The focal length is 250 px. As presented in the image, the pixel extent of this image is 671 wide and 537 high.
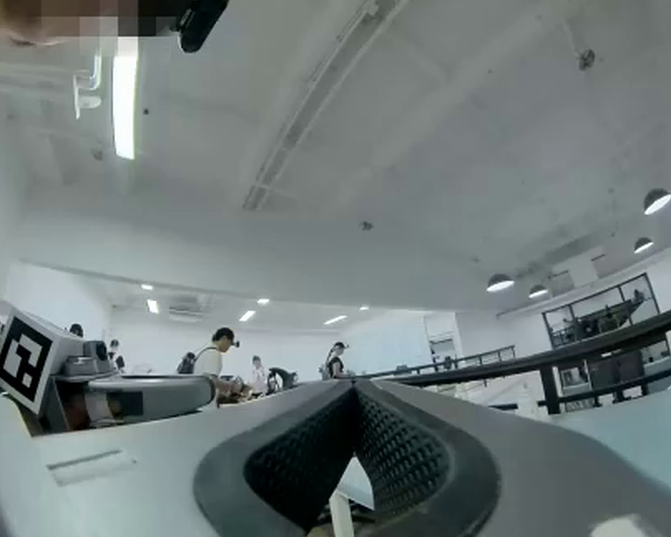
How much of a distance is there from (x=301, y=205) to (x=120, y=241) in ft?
8.93

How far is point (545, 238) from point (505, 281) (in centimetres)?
230.6

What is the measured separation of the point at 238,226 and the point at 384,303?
9.599 ft

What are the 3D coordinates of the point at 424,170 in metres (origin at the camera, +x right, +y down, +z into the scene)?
(1.302, -1.446, 3.399)

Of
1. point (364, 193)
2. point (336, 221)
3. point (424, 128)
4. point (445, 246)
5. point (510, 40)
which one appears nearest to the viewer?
point (510, 40)

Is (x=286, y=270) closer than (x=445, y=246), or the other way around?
(x=286, y=270)

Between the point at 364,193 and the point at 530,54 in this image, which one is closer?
the point at 530,54

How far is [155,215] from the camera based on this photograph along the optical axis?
10.407 feet

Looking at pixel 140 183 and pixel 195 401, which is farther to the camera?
pixel 140 183

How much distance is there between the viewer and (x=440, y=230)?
4791 mm

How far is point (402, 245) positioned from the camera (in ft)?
16.78

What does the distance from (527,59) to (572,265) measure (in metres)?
5.39

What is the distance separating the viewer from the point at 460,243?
5.16 m

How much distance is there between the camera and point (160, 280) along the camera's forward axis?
3.05m

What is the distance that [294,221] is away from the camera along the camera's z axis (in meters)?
4.19

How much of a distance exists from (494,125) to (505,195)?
1.65 metres

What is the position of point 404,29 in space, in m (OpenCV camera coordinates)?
(0.592, -2.176, 1.680)

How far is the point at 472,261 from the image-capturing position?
18.755 feet

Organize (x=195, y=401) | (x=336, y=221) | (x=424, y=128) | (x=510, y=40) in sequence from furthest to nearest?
(x=336, y=221), (x=424, y=128), (x=510, y=40), (x=195, y=401)

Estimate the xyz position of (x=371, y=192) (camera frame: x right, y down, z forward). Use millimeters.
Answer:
(557, -1207, 3821)

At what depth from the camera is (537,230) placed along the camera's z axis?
4.62m

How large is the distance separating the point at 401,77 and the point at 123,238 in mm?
3990

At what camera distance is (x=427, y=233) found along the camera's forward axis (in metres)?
4.91
